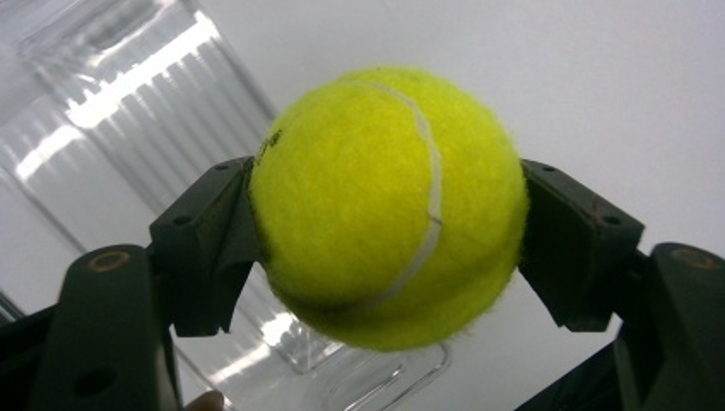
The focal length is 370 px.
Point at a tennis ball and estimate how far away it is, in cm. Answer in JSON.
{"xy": [389, 187], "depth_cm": 7.7}
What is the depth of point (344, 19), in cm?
21.3
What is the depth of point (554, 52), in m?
0.230
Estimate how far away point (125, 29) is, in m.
0.200
